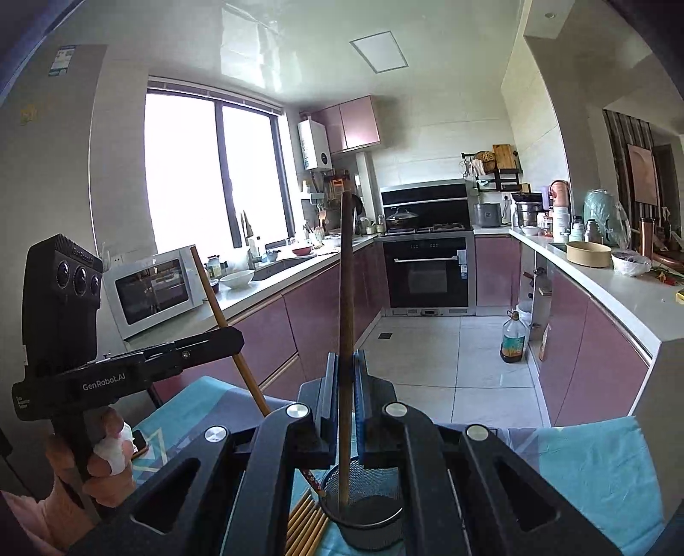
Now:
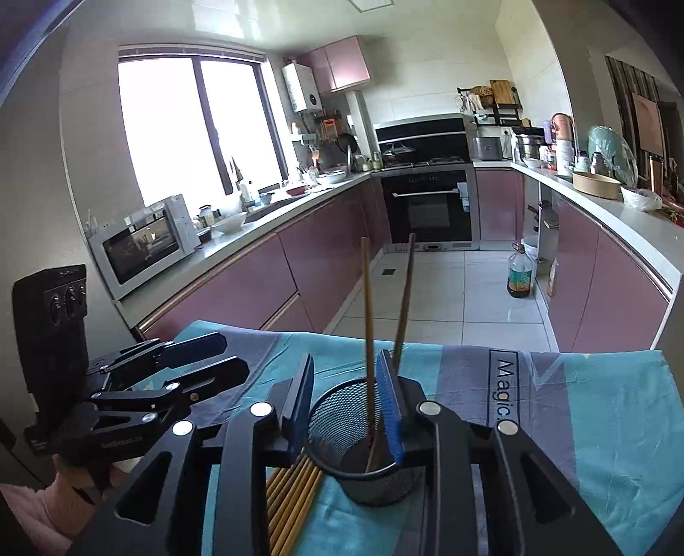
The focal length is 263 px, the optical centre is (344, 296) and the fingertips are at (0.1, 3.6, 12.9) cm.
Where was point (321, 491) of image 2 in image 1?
[325, 537]
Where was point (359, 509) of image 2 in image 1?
[356, 553]
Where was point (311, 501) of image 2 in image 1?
[317, 545]
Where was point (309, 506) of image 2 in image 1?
[315, 549]
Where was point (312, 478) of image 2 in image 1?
[319, 525]
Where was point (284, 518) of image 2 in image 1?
[296, 554]
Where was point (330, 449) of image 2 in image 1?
[335, 505]
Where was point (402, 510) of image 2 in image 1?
[393, 551]
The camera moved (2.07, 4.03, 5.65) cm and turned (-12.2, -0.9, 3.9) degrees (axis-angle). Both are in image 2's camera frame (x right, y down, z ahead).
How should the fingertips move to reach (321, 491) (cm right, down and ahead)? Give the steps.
Same point in image 1: (325, 537)
Lens distortion: too large to triangulate
Estimated depth ≈ 20.4 cm
Right of the camera ≈ -2.2 cm
Down from the camera ≈ 19.0 cm
From the fingertips = (right, down, depth) - fingertips = (-2.2, 19.0, 20.4) - (0.1, 3.6, 12.9) = (-2.3, 15.4, 7.5) cm
Between the fingers? no
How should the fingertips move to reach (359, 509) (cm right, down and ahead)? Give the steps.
Same point in image 1: (356, 553)
Lens distortion: too large to triangulate
Estimated depth ≈ 18.0 cm
Right of the camera ≈ 1.4 cm
Down from the camera ≈ 19.4 cm
From the fingertips = (right, down, depth) - fingertips = (1.4, 19.4, 18.0) - (0.1, 3.6, 12.9) = (1.3, 15.8, 5.1) cm
Between the fingers? no
